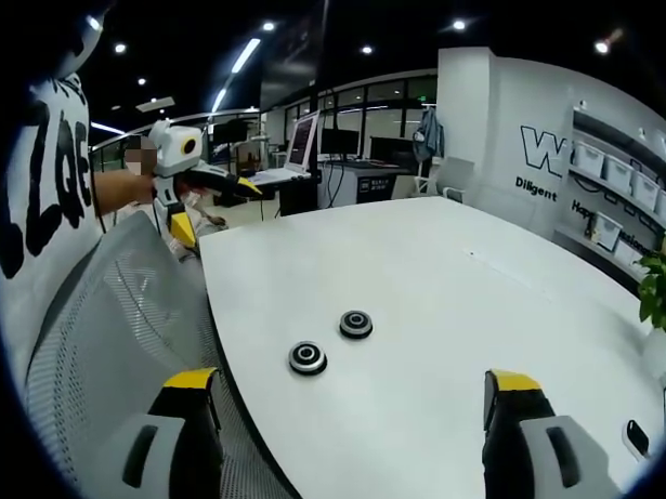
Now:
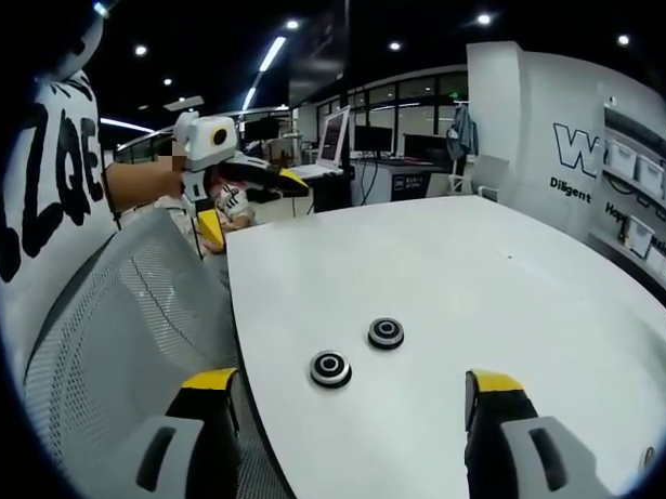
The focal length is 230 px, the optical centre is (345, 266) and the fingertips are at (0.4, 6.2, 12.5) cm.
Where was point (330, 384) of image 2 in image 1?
[307, 371]
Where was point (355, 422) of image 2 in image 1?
[334, 406]
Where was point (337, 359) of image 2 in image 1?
[313, 349]
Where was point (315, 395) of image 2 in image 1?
[295, 382]
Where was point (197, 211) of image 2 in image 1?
[170, 214]
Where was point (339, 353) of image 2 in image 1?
[315, 343]
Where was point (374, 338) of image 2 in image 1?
[345, 328]
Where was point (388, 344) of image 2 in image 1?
[358, 334]
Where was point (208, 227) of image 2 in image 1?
[183, 230]
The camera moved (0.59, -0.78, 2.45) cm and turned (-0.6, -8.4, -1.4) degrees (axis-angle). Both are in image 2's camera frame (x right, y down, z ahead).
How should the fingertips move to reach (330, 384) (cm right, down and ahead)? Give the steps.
Same point in image 1: (307, 371)
Lens distortion: too large to triangulate
Estimated depth: about 21.0 cm
Right of the camera: about -1.6 cm
Down from the camera: about 11.9 cm
Offset = (right, down, depth) - fingertips = (-1.6, 11.9, 21.0) - (0.4, 6.2, 12.5) = (-2.0, 5.7, 8.5) cm
If I closed now, would that point be between the fingertips? no
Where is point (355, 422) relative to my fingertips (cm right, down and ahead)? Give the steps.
Same point in image 1: (334, 406)
Lens distortion: too large to triangulate
Estimated depth: about 18.3 cm
Right of the camera: about 1.0 cm
Down from the camera: about 15.0 cm
Offset = (right, down, depth) - fingertips = (1.0, 15.0, 18.3) - (0.4, 6.2, 12.5) = (0.6, 8.8, 5.8) cm
If I closed now, would that point be between the fingertips? no
